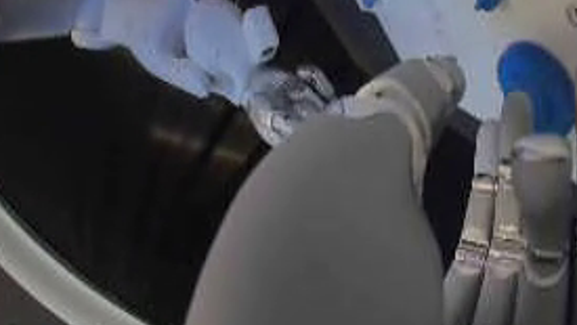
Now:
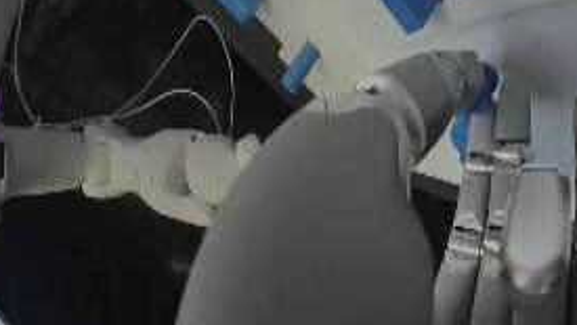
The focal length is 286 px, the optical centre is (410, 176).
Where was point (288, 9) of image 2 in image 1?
out of view
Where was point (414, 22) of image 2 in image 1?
out of view
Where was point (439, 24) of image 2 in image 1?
out of view
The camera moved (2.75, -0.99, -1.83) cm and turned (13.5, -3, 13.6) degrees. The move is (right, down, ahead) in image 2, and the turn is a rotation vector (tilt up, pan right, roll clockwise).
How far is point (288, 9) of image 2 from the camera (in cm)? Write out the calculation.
In image 1: out of view, so can't triangulate
Depth by eye ≈ 22.9 cm
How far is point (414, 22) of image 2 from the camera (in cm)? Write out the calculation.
In image 1: out of view, so can't triangulate
Depth by eye ≈ 11.1 cm
